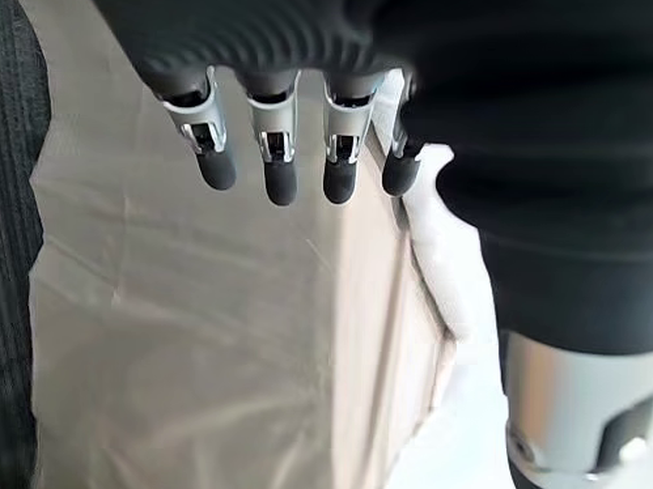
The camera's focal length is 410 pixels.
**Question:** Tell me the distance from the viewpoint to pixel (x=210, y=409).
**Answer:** 16.7 inches.

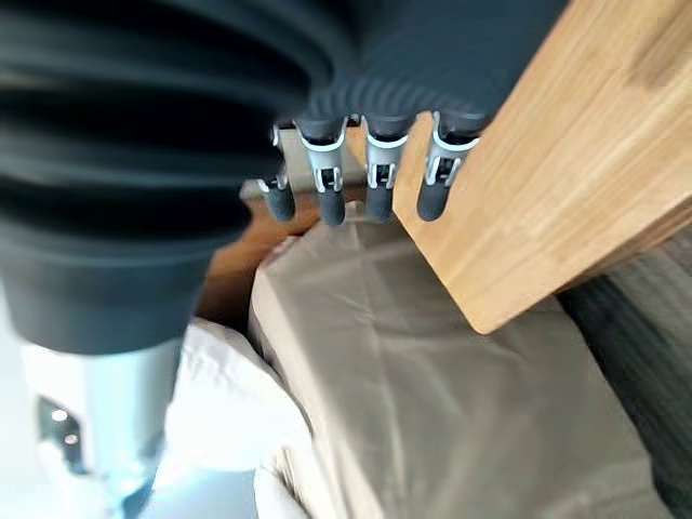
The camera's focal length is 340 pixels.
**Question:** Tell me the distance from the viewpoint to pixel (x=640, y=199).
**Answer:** 9.9 inches.

